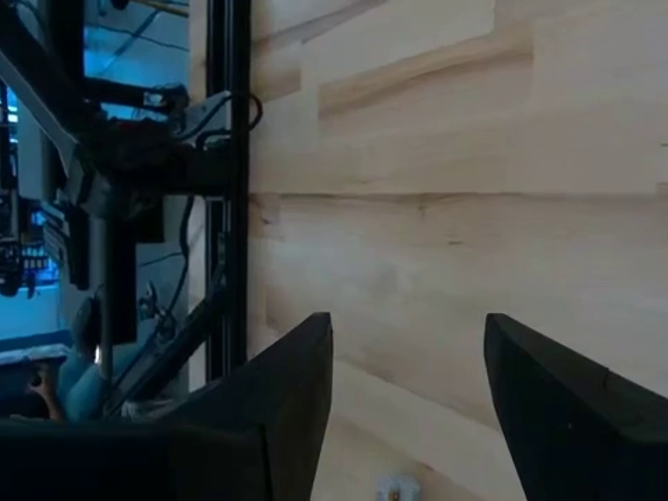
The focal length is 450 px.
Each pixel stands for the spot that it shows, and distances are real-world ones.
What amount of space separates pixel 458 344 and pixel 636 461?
23.3cm

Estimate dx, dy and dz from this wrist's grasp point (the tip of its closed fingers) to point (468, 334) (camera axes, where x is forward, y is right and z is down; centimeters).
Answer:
(16.6, 6.4, 3.3)

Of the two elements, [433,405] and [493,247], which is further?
[433,405]

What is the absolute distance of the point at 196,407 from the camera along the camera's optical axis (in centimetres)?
6.4

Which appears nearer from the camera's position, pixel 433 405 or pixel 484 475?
pixel 484 475

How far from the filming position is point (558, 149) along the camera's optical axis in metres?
0.22

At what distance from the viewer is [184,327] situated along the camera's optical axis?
1.607 ft

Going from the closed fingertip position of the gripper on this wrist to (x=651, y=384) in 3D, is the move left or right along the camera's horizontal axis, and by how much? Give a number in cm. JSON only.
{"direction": "right", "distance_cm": 12.4}

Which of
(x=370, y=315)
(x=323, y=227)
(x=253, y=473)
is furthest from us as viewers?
(x=323, y=227)

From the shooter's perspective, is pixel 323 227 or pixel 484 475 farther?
pixel 323 227

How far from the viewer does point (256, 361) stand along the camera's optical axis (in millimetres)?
79

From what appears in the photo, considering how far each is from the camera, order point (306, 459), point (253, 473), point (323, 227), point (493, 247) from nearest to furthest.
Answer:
point (253, 473) → point (306, 459) → point (493, 247) → point (323, 227)

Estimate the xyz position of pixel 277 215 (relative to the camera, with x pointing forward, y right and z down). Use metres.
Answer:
(0.456, -0.055, -0.035)

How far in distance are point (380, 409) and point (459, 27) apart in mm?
270

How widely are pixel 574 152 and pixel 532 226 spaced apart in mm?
43

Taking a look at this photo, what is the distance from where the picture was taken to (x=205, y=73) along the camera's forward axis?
585mm

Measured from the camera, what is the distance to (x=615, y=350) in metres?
0.20

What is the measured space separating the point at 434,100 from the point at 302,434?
259 mm

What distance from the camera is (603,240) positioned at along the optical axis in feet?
0.68

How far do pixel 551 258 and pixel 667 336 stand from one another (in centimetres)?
6.3

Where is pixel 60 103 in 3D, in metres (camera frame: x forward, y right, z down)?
(0.447, -0.257, -0.139)

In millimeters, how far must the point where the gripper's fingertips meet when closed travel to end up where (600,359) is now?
155

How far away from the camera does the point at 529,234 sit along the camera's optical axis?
0.24 m

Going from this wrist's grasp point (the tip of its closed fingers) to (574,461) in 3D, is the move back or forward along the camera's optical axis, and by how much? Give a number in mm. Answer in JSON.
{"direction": "back", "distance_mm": 42}

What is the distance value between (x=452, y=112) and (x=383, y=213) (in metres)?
0.09

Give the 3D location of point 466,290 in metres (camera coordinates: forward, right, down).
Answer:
(0.274, 0.082, 0.024)

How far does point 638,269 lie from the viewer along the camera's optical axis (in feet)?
0.64
